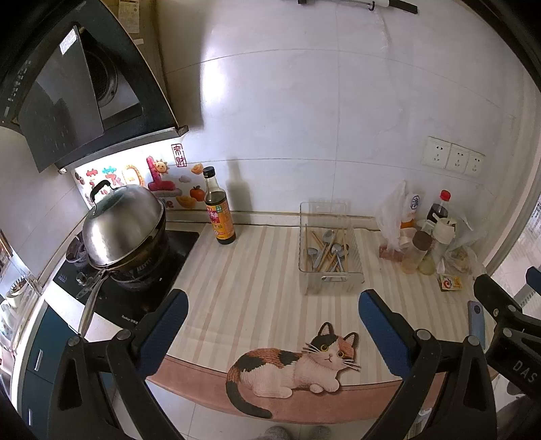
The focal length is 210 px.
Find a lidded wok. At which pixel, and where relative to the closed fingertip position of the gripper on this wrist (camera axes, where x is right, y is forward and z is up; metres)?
(123, 230), offset (-0.359, 0.279, 0.032)

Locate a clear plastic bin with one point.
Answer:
(355,271)

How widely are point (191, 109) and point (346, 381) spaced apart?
0.73 m

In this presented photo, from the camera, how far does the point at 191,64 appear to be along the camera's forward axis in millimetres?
371

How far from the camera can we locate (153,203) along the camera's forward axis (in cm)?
50.1

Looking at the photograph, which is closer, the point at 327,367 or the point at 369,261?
the point at 327,367

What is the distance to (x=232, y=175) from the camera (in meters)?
0.59

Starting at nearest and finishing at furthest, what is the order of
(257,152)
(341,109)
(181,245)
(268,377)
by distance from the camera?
1. (268,377)
2. (341,109)
3. (257,152)
4. (181,245)

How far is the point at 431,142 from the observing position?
40.2 centimetres

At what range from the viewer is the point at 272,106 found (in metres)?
0.44

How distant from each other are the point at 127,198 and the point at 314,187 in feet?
1.68

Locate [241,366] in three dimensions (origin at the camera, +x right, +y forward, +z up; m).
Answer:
(-0.062, 0.356, -0.279)

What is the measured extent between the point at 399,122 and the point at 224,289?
2.032ft

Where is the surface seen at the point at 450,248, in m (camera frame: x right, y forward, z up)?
(0.547, 0.461, -0.059)

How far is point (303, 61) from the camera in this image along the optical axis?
1.146ft

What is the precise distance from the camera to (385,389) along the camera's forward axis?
10.95 inches

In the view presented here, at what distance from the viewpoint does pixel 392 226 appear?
493mm

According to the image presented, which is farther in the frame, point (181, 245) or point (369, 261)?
point (181, 245)

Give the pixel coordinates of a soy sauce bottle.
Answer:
(218, 212)

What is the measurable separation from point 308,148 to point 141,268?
551 mm
